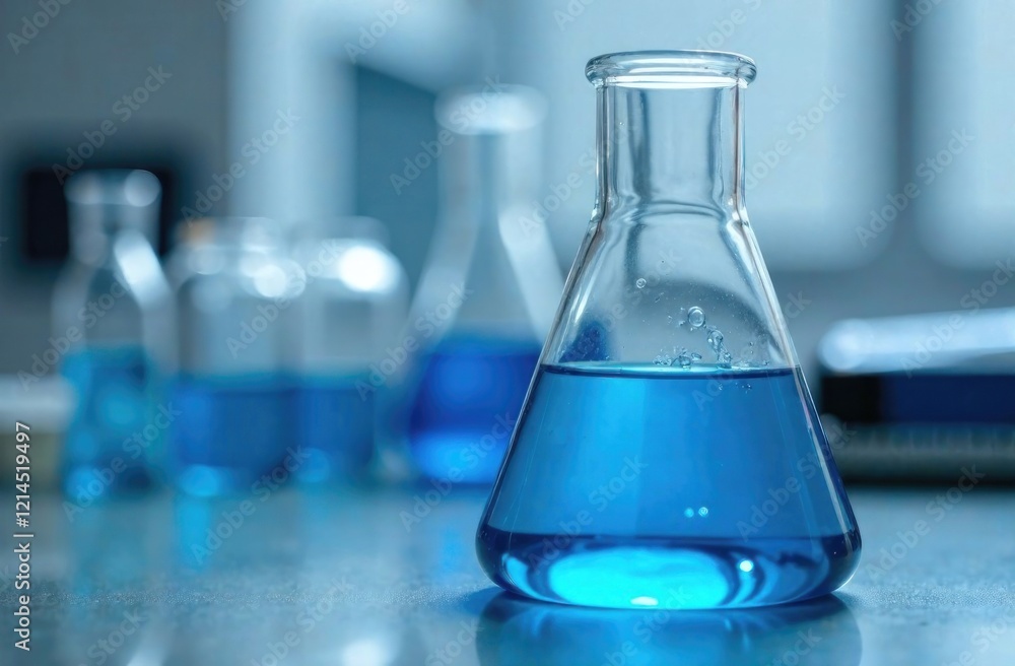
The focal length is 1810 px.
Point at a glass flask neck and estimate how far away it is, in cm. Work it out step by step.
Position in the image: (671, 129)
Edges: (669, 206), (671, 54)
Size in pixels = sqrt((671 - 669)^2 + (206 - 54)^2) = 152 px
True size: about 3.7 cm
Depth = focal length * true size / size in pixels = 1810 * 3.7 / 152 = 44.1 cm
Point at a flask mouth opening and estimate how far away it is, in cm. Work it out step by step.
Position in the image: (672, 69)
Edges: (585, 69), (755, 69)
Size in pixels = 755 - 585 = 170 px
True size: about 4.1 cm
Depth = focal length * true size / size in pixels = 1810 * 4.1 / 170 = 43.7 cm
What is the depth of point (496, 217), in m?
0.714
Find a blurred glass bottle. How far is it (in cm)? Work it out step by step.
Position in the image: (482, 286)
Edges: (461, 481), (503, 88)
Size in pixels = sqrt((503 - 461)^2 + (481 - 88)^2) = 395 px
True size: about 15.4 cm
Depth = focal length * true size / size in pixels = 1810 * 15.4 / 395 = 70.6 cm
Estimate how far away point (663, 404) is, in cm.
41.9
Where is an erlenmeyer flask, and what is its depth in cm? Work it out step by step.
Position in the image: (668, 381)
Edges: (668, 604), (672, 52)
Size in pixels = sqrt((672 - 668)^2 + (604 - 52)^2) = 552 px
True size: about 13.1 cm
Depth = focal length * true size / size in pixels = 1810 * 13.1 / 552 = 43.0 cm
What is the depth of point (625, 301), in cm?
43.5
